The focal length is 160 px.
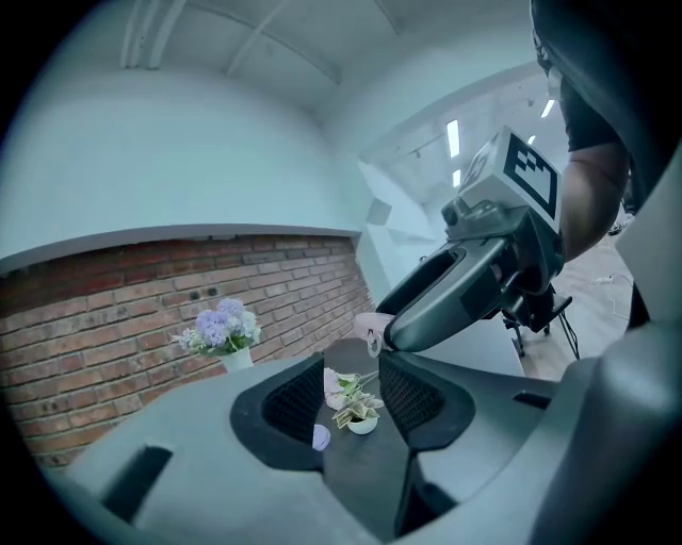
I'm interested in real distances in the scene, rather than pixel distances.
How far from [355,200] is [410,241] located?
1.882m

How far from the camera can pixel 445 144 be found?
222.9 centimetres

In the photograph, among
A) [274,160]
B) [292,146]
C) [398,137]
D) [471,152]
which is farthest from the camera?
[471,152]

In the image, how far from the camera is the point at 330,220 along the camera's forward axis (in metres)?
1.029

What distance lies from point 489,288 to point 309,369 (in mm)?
112

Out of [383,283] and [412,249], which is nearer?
[383,283]

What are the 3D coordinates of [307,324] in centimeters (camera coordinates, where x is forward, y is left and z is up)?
(80.8, 19.8, -26.8)

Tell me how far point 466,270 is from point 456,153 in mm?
4125

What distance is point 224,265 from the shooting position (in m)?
0.591

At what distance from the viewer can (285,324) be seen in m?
0.718

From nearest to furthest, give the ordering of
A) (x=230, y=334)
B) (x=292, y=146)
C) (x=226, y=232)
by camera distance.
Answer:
(x=230, y=334), (x=226, y=232), (x=292, y=146)

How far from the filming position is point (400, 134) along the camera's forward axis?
1.107 metres

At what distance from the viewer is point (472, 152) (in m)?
2.429

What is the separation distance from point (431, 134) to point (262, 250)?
3152mm

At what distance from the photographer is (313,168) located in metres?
1.072

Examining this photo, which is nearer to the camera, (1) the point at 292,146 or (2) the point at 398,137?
(1) the point at 292,146

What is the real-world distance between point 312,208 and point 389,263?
771 mm

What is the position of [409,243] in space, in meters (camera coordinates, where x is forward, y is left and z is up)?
(2.782, -1.171, 0.546)

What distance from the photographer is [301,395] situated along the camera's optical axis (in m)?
0.068

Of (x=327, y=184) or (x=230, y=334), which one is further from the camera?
(x=327, y=184)

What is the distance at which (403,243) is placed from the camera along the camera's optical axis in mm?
2487

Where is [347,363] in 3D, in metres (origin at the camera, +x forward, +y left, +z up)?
(0.585, -0.010, -0.358)
